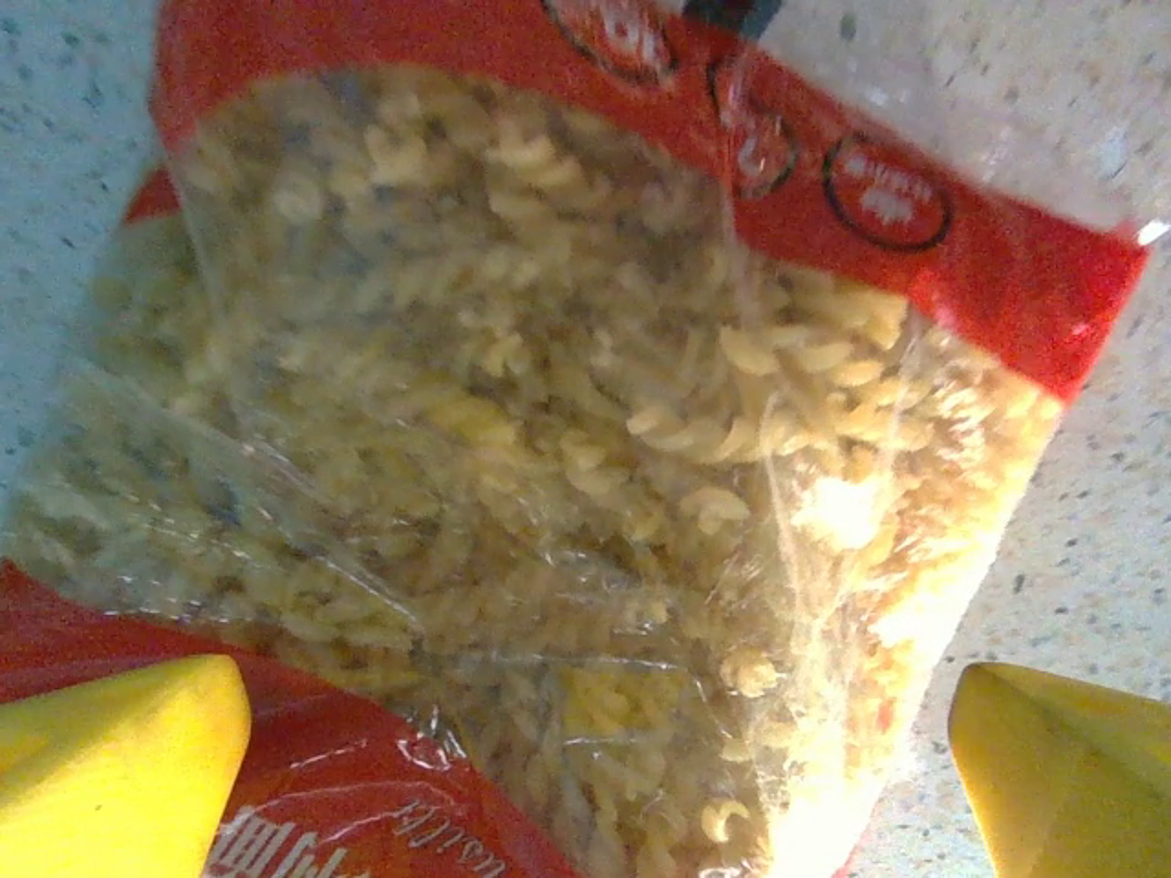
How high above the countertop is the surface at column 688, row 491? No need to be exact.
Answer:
Roughly 5 cm.
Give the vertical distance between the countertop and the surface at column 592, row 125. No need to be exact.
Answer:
Roughly 5 cm.
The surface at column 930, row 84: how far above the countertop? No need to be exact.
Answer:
Roughly 0 cm.
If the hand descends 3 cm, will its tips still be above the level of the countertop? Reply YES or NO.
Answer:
YES.
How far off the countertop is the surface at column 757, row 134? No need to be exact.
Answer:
Roughly 4 cm.
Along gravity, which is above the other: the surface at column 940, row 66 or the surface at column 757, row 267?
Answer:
The surface at column 757, row 267.
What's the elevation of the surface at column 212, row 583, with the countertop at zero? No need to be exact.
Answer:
Roughly 3 cm.
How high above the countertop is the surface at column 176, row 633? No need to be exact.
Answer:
Roughly 3 cm.
